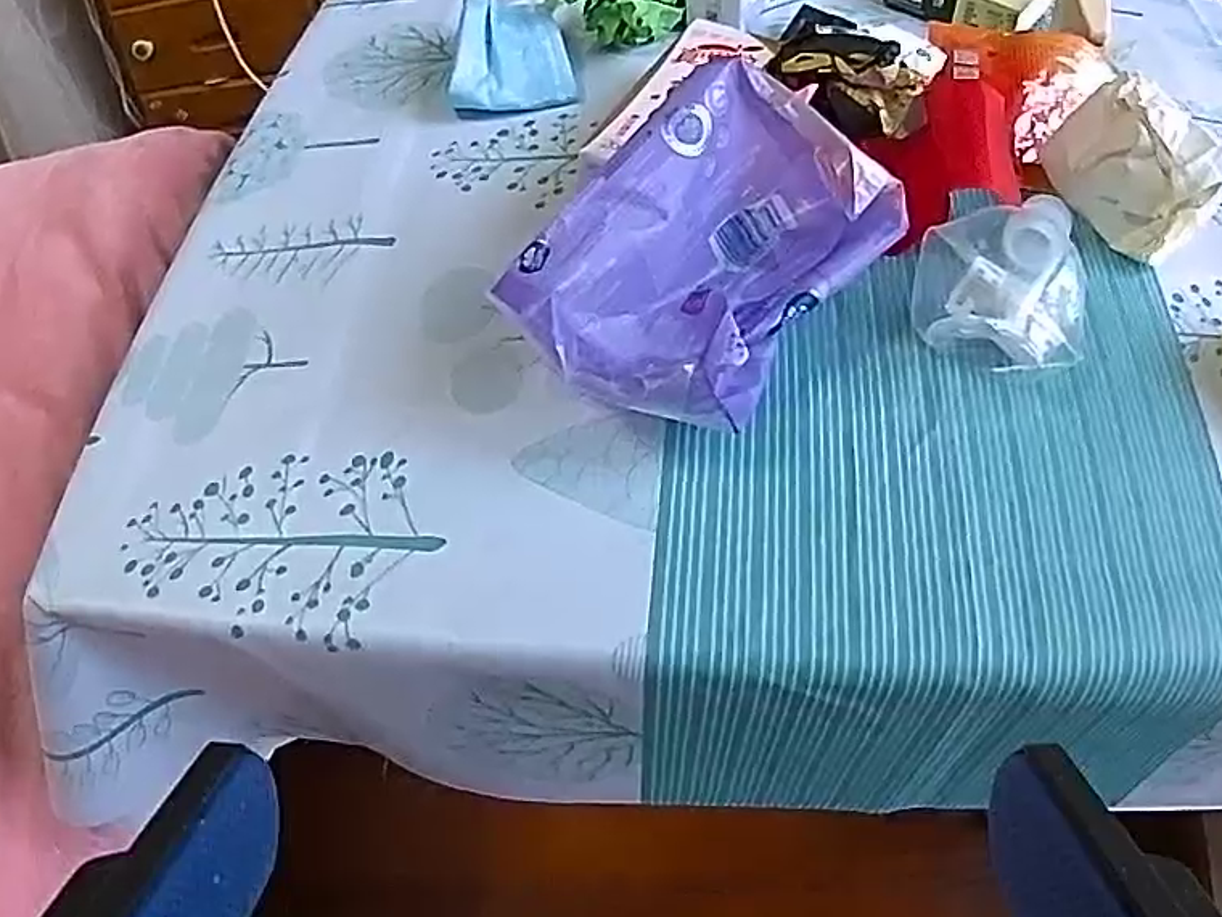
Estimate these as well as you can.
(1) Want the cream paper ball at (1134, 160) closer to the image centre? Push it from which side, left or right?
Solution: Right
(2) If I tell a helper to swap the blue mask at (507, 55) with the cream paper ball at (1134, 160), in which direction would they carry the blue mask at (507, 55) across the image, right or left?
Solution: Right
